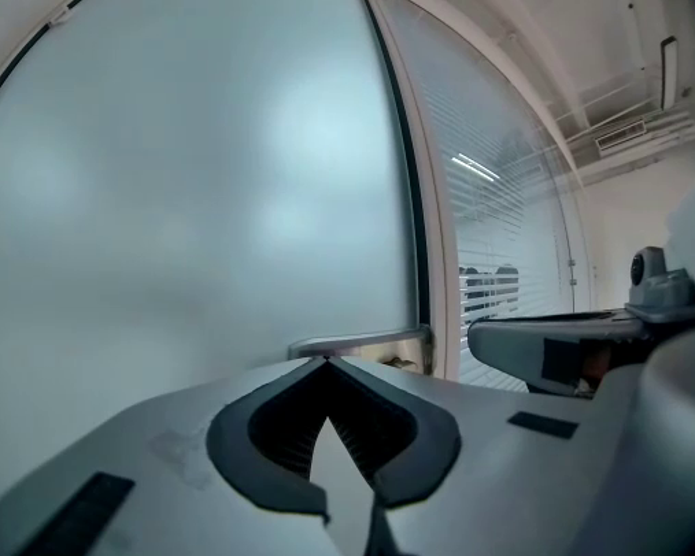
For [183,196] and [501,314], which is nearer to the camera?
[183,196]

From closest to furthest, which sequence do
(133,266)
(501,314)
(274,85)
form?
(133,266) → (274,85) → (501,314)

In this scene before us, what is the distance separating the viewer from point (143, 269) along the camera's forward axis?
0.151 meters

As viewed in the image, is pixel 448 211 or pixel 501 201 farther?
pixel 501 201

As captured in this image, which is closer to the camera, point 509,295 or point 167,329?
point 167,329

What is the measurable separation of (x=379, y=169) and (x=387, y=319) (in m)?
0.221

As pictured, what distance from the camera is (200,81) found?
0.167 metres

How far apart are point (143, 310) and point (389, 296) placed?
293 mm

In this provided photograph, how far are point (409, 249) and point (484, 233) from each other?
20.0 cm

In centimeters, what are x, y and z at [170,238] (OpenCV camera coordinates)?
(-18.1, -3.7, 16.5)

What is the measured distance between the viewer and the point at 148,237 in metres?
0.154

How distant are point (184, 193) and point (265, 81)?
0.213 meters

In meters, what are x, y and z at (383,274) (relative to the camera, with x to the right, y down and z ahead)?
(0.049, -0.004, 0.282)

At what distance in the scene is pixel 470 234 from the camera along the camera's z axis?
1.144ft

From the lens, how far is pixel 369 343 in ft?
0.820

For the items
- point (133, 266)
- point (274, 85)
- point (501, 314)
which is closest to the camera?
point (133, 266)

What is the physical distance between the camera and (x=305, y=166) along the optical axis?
9.31 inches

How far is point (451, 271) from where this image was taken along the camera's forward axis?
297 millimetres

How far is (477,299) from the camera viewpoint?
352mm

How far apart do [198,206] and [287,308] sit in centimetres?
15.0

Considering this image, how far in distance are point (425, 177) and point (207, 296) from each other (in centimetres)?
33.5

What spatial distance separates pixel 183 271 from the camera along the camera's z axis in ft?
0.562

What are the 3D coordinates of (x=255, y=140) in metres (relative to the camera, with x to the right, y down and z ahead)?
(-0.111, -0.171, 0.207)
